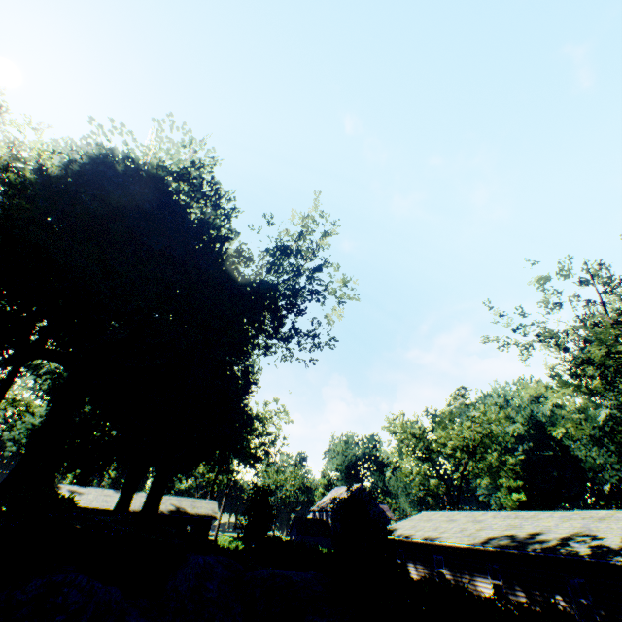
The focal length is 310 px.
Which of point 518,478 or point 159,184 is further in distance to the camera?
point 518,478

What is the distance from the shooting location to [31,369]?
2906 centimetres

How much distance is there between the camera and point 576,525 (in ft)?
58.0

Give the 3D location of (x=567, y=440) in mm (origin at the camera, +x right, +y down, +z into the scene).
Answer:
(41069, 20807, 49875)

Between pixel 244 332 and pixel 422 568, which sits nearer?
pixel 244 332

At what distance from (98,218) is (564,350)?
3895 centimetres

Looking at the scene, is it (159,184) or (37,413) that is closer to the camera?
(159,184)

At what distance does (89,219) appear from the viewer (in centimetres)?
2092

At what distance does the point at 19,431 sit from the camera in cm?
3272

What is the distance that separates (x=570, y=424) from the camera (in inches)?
1131

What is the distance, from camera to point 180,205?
22938 mm

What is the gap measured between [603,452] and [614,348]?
44.8 metres

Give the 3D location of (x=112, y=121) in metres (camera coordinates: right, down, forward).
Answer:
(-11.92, -11.34, 18.66)

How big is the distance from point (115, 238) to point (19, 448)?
90.9 feet

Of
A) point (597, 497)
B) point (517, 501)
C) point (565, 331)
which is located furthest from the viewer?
point (597, 497)

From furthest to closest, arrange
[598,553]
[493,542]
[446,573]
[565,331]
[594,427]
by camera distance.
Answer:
1. [594,427]
2. [565,331]
3. [446,573]
4. [493,542]
5. [598,553]

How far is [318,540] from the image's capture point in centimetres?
4812

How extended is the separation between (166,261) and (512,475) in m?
72.5

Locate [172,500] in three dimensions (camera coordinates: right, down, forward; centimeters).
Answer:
(-1993, 2720, 4475)

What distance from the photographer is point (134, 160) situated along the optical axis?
20.4 m

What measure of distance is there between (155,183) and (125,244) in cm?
473

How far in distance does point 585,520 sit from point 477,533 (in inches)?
246

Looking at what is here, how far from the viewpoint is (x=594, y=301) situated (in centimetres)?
2311
